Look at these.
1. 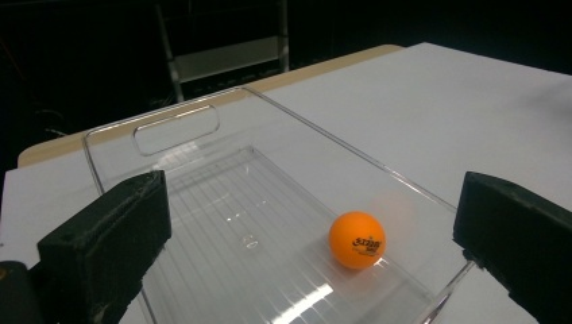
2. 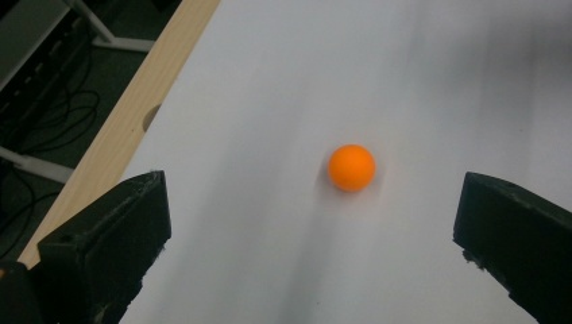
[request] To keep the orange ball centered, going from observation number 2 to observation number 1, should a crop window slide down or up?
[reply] down
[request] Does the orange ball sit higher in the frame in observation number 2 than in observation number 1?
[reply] yes
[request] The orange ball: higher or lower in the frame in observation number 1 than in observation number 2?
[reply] lower
